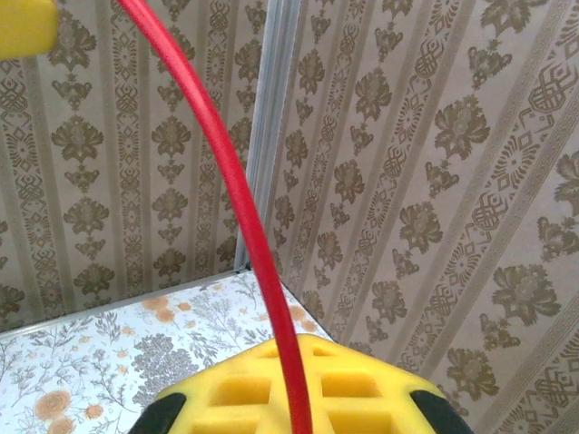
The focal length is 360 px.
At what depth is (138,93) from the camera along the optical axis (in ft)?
1.797

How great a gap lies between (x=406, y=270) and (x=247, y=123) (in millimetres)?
398

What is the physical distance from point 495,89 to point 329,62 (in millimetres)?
266

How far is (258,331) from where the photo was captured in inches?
25.43

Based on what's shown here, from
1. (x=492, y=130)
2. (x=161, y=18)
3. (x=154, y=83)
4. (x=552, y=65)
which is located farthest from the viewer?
(x=154, y=83)

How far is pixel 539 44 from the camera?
33.1 centimetres

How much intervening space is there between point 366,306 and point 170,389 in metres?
0.544

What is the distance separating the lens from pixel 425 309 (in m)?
0.486

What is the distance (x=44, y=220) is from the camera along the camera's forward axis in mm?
562

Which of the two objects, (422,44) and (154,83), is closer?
(422,44)

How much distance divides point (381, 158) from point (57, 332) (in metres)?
0.579

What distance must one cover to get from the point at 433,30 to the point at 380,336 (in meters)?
0.438

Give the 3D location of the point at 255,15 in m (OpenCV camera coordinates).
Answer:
(-0.057, -0.336, 0.588)

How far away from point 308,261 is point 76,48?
0.498 metres

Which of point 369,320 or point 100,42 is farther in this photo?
point 369,320

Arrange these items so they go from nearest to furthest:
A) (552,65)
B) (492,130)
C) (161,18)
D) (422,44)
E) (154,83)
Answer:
(552,65) < (492,130) < (422,44) < (161,18) < (154,83)

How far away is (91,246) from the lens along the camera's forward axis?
62.8cm

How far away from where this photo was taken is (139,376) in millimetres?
531

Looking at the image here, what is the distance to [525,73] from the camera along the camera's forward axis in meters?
0.345

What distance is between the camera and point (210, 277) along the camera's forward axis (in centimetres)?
81.8

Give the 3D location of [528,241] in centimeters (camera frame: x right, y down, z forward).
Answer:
(25.2, 2.5, 36.7)

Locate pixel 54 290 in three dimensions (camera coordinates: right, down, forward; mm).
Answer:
(-419, 132, 629)

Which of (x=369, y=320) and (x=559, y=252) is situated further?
(x=369, y=320)
